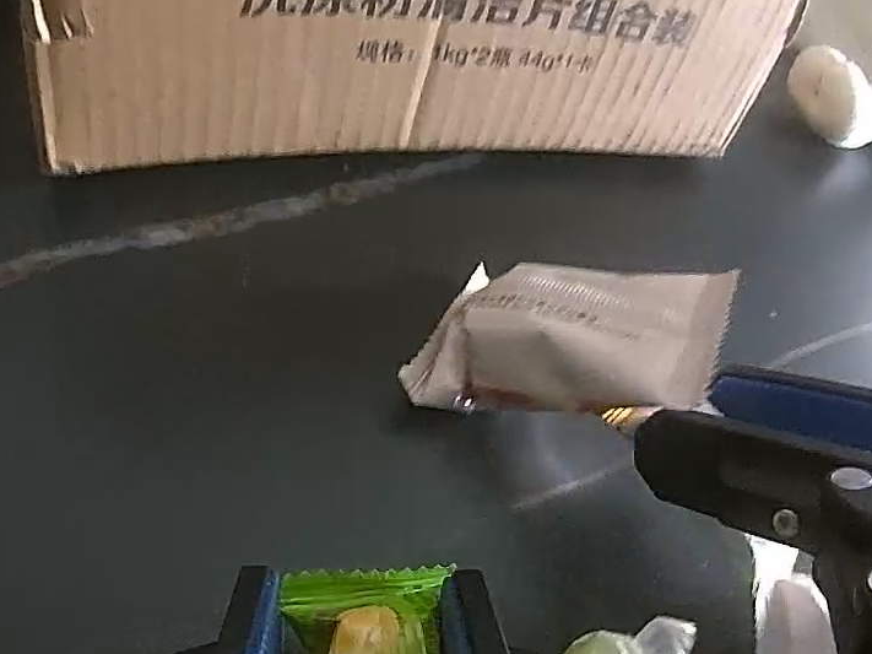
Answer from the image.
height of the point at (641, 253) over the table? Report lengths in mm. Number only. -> 0
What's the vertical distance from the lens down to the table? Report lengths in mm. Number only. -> 139
